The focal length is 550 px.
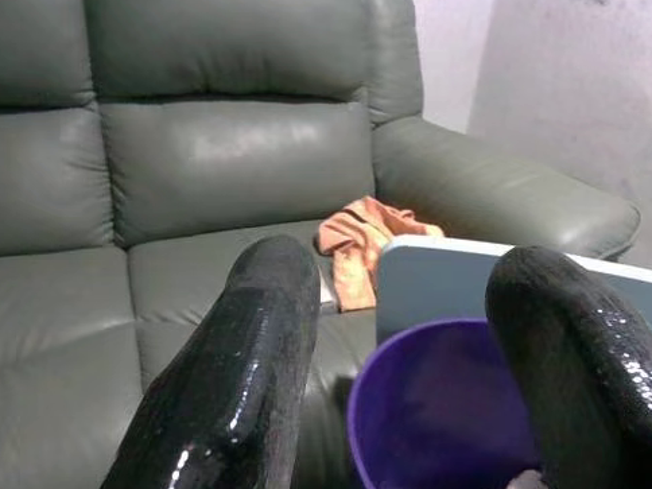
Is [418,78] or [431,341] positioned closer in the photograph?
[431,341]

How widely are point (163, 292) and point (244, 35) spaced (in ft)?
1.594

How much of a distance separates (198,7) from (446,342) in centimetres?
73.9

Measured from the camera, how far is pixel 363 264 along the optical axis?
925 mm

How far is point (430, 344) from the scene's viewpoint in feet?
1.780

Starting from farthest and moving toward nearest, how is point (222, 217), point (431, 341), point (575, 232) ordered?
point (222, 217), point (575, 232), point (431, 341)

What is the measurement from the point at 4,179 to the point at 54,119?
0.129 meters

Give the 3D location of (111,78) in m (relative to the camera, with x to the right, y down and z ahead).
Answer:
(-0.372, -0.289, 0.969)

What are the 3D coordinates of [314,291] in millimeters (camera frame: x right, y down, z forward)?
(-2, 8, 97)

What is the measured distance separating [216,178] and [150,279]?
0.750 feet

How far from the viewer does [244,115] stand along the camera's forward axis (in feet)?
3.448

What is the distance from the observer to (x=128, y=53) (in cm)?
95.2

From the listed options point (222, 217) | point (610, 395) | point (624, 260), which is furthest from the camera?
point (624, 260)

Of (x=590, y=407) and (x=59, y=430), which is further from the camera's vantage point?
(x=59, y=430)

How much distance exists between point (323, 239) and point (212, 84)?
0.362 m

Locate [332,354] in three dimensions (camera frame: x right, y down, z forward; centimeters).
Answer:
(1.0, 14.6, 73.3)

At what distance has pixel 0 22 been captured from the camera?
882 mm

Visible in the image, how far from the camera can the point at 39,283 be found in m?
0.852

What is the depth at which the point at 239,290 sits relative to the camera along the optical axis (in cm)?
7.8

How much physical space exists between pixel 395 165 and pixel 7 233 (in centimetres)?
70.3

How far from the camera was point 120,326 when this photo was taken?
0.774 m

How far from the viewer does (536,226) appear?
0.865 meters

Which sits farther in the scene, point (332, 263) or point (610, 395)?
point (332, 263)
